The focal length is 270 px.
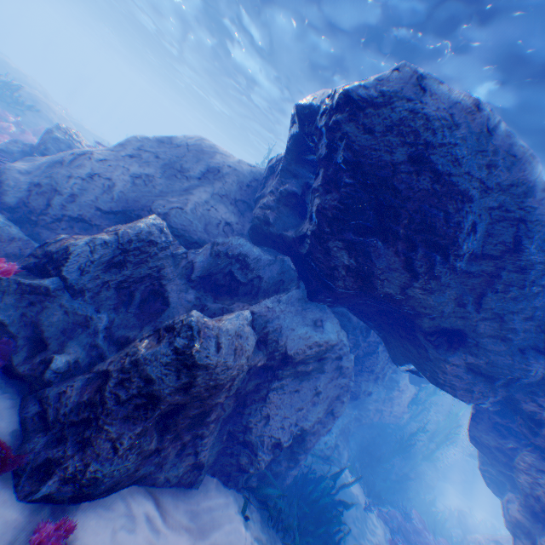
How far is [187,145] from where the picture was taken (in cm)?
743

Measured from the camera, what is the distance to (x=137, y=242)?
440 centimetres

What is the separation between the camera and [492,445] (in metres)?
6.62

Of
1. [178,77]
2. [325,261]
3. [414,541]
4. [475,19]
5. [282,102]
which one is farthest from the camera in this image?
[178,77]

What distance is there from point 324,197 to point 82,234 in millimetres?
5337

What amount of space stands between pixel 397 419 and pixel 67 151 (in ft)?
55.0

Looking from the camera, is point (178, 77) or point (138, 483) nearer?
point (138, 483)

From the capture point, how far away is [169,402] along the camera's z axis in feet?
11.2

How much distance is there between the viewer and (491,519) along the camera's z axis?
15984mm

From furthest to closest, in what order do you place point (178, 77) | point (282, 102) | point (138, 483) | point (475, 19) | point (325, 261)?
point (178, 77) → point (282, 102) → point (475, 19) → point (325, 261) → point (138, 483)

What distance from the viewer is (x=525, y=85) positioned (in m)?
7.45

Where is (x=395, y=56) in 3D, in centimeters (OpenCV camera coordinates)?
(428, -750, 947)

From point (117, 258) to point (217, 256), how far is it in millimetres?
1871

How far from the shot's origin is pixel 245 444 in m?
5.20

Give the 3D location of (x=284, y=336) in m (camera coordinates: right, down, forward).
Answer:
(0.24, 1.24, 5.25)

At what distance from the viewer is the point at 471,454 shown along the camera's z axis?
1352cm

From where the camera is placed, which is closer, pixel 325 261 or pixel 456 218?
pixel 456 218

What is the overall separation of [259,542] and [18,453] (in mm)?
4099

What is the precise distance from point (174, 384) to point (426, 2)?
35.8 ft

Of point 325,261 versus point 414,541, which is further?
point 414,541

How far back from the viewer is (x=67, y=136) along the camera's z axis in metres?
8.65

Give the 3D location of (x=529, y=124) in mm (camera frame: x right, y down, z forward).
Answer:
(7861, -4524, 8344)

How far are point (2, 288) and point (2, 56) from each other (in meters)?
29.3
